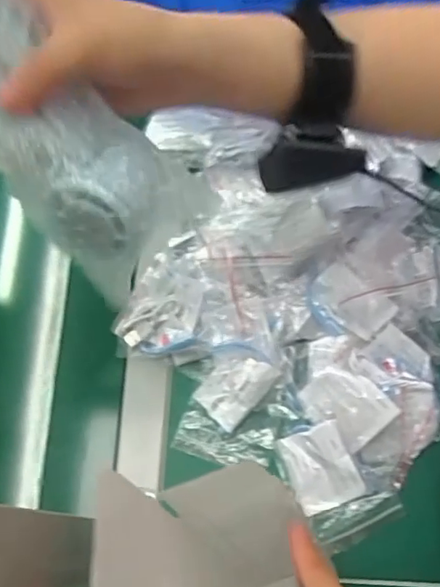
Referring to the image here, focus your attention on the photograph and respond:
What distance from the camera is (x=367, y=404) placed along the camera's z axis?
0.454m

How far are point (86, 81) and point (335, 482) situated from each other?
1.096 feet

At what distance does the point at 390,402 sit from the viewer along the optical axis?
0.455m

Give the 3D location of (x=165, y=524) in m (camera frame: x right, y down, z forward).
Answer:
(-0.033, 0.143, 0.321)

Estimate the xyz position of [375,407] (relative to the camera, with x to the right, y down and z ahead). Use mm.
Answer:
(131, 99, 453)

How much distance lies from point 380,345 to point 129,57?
29.8cm

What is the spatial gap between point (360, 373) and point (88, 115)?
0.290m

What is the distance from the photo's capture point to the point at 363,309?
19.26 inches

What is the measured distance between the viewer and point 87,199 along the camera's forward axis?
1.042ft

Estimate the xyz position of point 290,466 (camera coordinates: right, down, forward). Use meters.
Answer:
(0.062, 0.152, 0.462)

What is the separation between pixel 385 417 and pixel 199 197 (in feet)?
0.781

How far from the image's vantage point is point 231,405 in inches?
18.98

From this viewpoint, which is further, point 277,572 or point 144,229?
point 277,572

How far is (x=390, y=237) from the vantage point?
0.539m

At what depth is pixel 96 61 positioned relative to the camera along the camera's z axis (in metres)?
0.314

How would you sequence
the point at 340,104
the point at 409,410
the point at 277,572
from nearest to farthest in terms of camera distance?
the point at 340,104
the point at 277,572
the point at 409,410

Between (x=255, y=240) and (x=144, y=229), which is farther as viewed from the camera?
(x=255, y=240)

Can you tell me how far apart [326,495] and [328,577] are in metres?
0.165

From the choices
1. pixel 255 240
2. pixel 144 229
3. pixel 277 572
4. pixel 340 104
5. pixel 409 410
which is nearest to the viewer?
pixel 144 229

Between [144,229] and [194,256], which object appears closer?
[144,229]

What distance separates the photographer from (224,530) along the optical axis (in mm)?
347

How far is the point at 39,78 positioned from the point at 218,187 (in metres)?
0.252

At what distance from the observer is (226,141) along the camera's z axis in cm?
54.0
